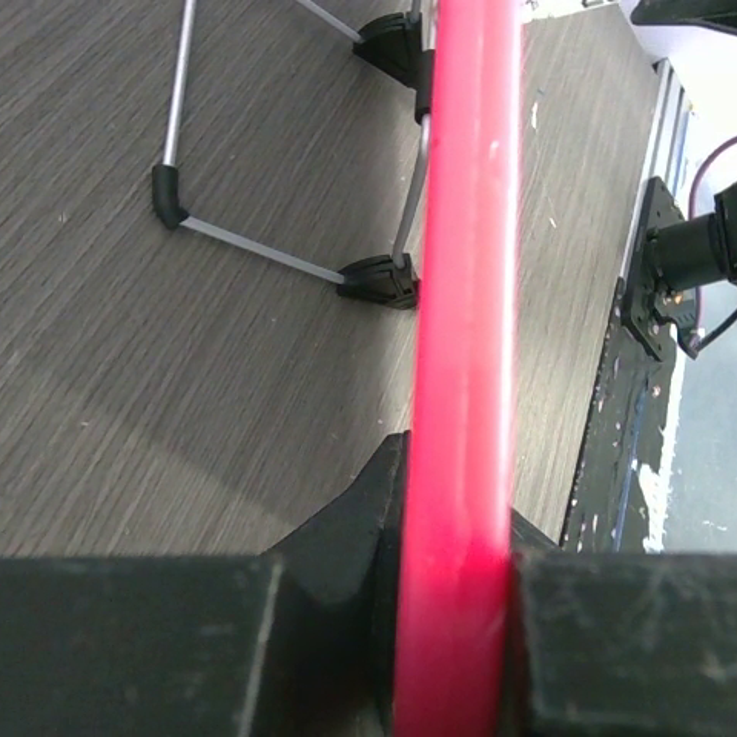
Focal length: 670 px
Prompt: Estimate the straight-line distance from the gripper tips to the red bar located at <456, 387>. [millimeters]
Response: 86

